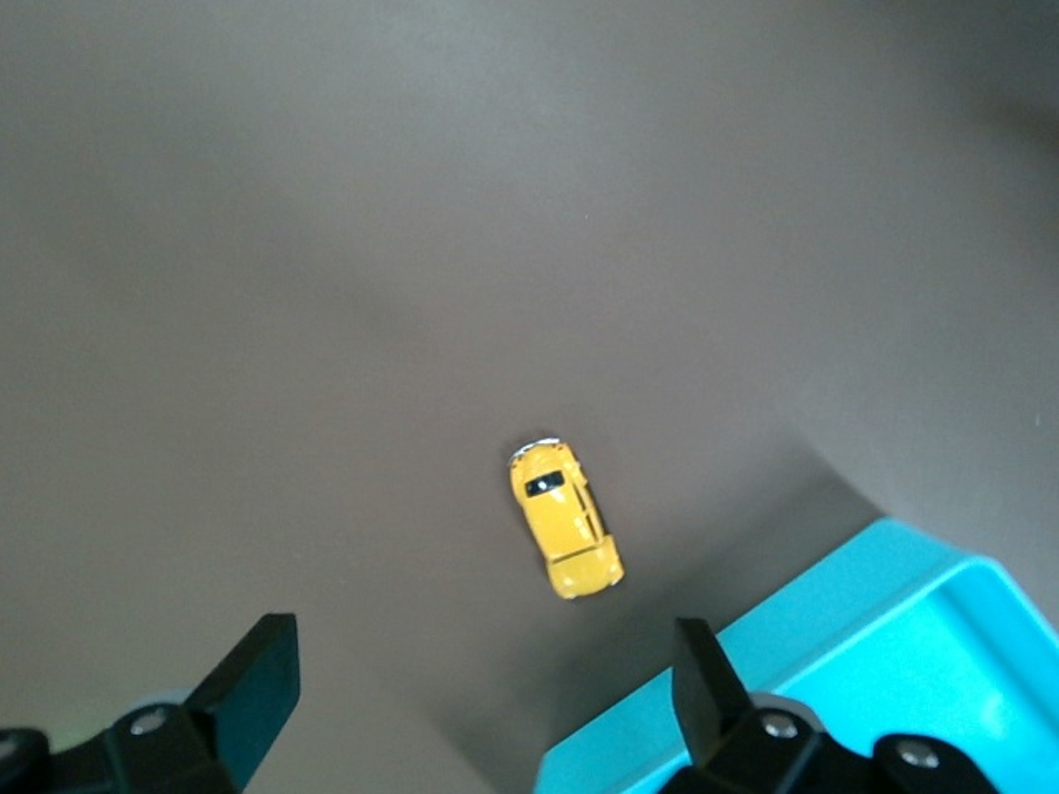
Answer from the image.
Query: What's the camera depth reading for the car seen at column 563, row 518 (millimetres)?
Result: 402mm.
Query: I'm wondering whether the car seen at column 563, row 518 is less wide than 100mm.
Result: Yes.
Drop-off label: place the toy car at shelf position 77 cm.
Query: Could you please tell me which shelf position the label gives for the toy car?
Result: 77 cm
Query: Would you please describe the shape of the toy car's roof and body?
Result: The toy car has a rounded, elongated body with curved ends.
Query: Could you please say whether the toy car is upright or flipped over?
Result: The toy car is upright, with its roof facing up.
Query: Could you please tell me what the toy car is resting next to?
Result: The toy car is next to a bright blue plastic container.
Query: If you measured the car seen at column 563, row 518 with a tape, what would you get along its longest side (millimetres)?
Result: 109mm.
